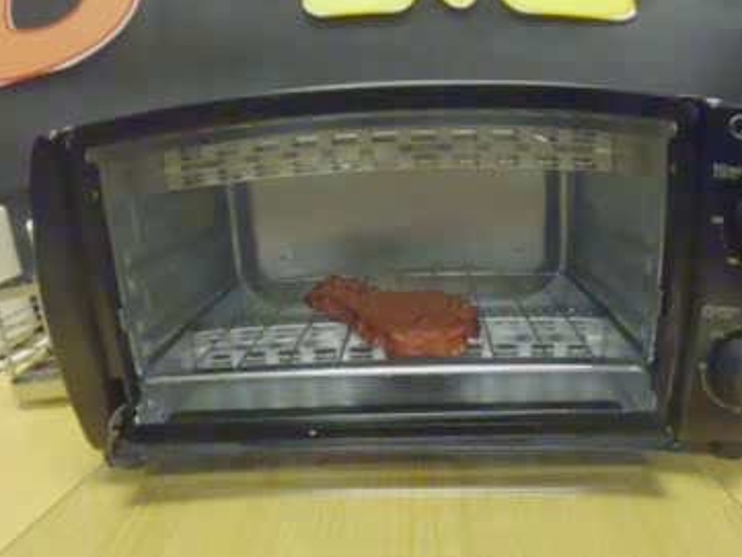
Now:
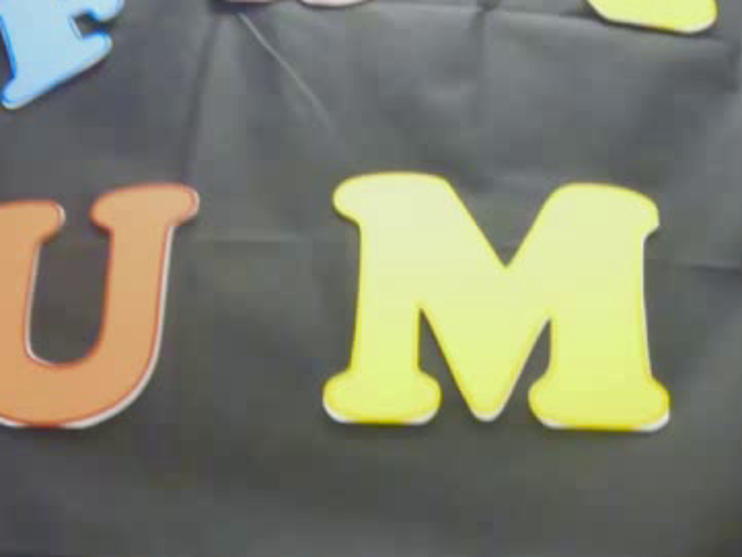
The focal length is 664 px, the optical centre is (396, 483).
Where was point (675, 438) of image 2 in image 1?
[644, 29]
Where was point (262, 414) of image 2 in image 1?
[243, 21]
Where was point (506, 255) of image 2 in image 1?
out of view
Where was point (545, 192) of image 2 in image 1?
out of view
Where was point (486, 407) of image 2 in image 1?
out of view
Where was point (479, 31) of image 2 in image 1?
out of view
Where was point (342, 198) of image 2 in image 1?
out of view
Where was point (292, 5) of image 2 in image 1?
out of view
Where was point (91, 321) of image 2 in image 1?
out of view
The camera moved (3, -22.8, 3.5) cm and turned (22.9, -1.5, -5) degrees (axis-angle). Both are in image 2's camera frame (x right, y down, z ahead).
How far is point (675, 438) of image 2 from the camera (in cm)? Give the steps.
Match in image 1: (644, 29)
Lens distortion: too large to triangulate
Estimated depth ≈ 61.0 cm
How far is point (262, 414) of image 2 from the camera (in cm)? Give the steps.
Match in image 1: (243, 21)
Lens distortion: too large to triangulate
Estimated depth ≈ 63.4 cm
